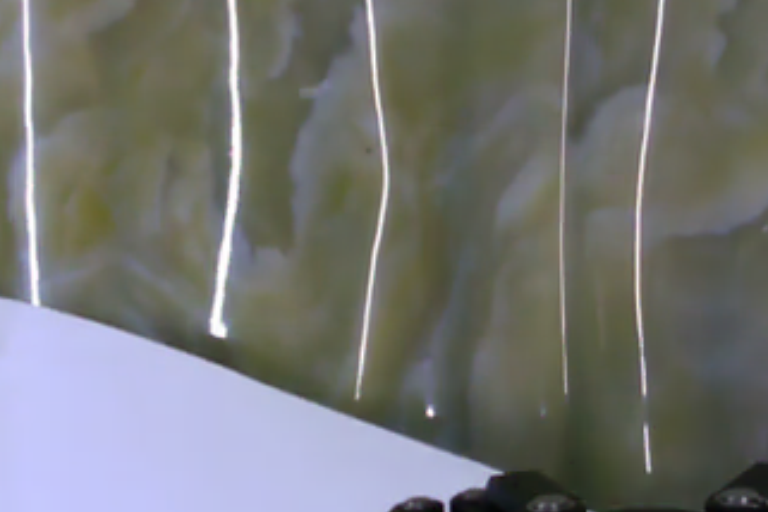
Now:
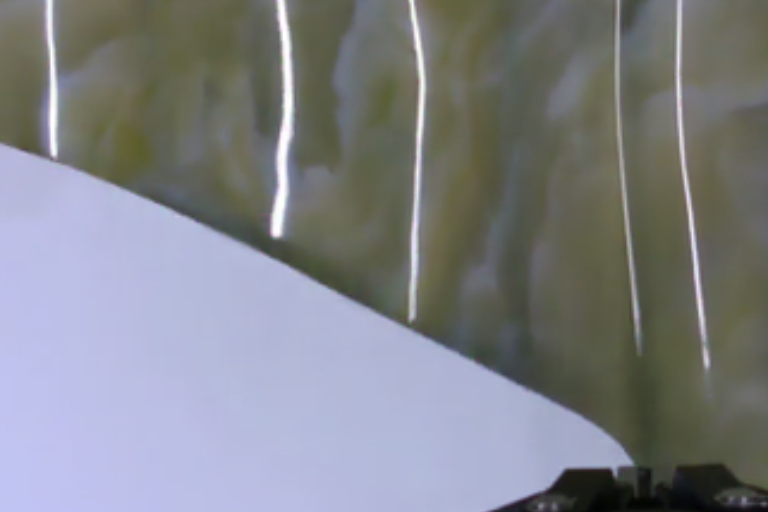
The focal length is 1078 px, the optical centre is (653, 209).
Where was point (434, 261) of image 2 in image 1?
[378, 353]
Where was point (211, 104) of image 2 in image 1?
[172, 179]
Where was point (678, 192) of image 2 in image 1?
[616, 308]
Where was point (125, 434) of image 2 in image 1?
[80, 490]
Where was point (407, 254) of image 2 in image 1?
[353, 344]
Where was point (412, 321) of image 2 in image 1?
[355, 409]
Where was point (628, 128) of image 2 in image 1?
[570, 240]
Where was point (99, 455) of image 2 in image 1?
[55, 508]
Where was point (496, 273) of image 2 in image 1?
[437, 371]
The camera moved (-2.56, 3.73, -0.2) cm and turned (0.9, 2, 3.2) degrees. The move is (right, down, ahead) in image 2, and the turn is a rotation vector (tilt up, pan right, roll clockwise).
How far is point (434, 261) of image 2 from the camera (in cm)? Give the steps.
Same point in image 1: (378, 353)
Lens distortion: small
Without the rotation = (378, 353) rotated by (-0.9, -2, -3.2) degrees = (346, 388)
Parallax in y = 388 - 261 = 127 px
Pixels from centre = 388 - 209 = 179 px
Depth = (focal length * move down - pixels from centre * move ahead) / parallax = (1078 * 3.73 - 179 * (-0.2)) / 127 = (4020.94 - (-35.8)) / 127 = 4056.74 / 127 = 31.9 cm
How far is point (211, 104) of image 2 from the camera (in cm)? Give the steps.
Same point in image 1: (172, 179)
Lens distortion: small
Without the rotation = (172, 179) rotated by (-0.9, -2, -3.2) degrees = (126, 224)
Parallax in y = 224 - 104 = 120 px
Pixels from centre = 224 - 209 = 15 px
Depth = (focal length * move down - pixels from centre * move ahead) / parallax = (1078 * 3.73 - 15 * (-0.2)) / 120 = (4020.94 - (-3)) / 120 = 4023.94 / 120 = 33.5 cm
